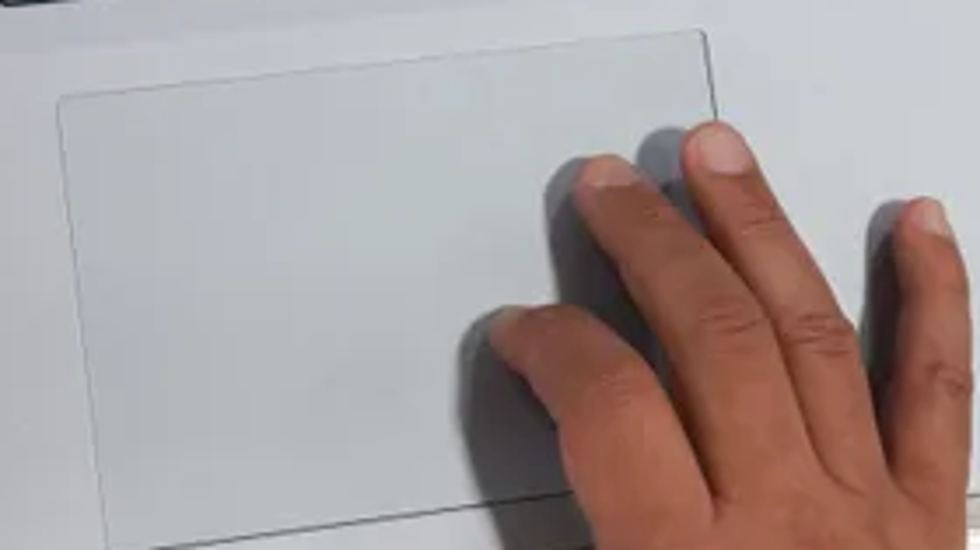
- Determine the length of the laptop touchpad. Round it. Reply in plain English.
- The actual length of the laptop touchpad is close to 14 cm.
